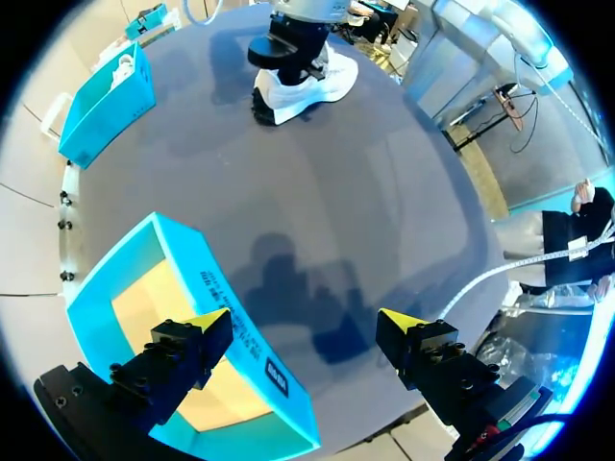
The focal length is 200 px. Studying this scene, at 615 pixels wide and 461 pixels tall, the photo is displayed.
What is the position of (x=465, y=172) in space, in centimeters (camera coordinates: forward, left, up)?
(41.9, -44.8, 17.6)

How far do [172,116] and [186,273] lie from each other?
40.9 centimetres

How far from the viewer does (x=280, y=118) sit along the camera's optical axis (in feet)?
1.17

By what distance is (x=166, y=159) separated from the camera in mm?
333

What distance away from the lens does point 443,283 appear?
0.36 metres

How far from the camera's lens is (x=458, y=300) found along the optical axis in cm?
36.3

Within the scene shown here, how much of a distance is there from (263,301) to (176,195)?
0.840ft

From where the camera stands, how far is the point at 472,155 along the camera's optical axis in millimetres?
1403

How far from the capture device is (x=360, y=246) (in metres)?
0.35

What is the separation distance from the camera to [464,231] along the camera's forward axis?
0.39 m

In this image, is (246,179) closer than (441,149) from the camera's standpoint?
Yes

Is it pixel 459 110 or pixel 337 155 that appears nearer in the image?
pixel 337 155

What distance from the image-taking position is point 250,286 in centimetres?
32.0

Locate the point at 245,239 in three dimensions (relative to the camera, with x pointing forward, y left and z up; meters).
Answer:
(0.330, 0.101, -0.007)

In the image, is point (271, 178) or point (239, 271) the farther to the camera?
point (271, 178)

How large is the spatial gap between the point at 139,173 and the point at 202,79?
303 millimetres

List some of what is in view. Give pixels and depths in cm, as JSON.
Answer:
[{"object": "box", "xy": [252, 343], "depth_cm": 24.9}]

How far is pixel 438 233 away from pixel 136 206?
0.65m
